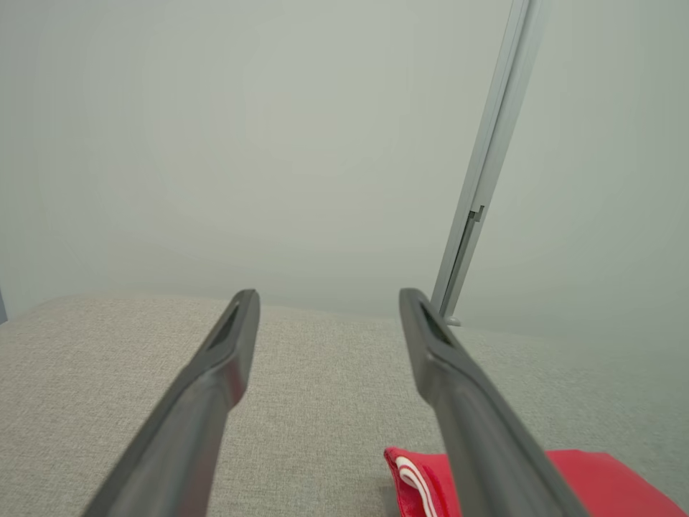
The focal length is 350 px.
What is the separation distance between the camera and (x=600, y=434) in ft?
1.060

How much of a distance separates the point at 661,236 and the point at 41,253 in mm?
1271

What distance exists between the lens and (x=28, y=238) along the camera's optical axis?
0.648 metres

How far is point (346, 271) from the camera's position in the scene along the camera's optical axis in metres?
0.741

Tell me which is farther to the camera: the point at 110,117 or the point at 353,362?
the point at 110,117

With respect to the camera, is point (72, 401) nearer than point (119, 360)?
Yes

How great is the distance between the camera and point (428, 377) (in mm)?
80

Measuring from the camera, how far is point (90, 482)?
21.7cm

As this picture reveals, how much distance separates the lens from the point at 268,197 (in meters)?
0.666

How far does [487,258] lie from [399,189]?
0.839ft

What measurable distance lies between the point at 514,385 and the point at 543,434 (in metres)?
0.069

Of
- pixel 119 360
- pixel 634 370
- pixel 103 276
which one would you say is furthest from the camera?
pixel 103 276

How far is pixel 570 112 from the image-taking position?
0.654m

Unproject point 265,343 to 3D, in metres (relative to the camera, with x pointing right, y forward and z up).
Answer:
(-0.087, 0.386, -0.093)

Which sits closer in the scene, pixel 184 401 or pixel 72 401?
pixel 184 401

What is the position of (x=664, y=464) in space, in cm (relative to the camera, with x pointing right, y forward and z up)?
(27.5, 30.0, -17.7)

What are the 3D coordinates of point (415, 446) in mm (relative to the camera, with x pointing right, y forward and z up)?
(55, 278, -146)

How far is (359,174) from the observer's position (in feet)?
2.193

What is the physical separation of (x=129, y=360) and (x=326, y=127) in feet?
1.574

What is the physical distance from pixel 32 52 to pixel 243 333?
0.743 meters

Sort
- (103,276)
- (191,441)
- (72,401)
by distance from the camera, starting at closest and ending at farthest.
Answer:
(191,441)
(72,401)
(103,276)

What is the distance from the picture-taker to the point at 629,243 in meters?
0.757

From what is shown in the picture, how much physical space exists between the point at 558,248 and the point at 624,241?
0.140 metres
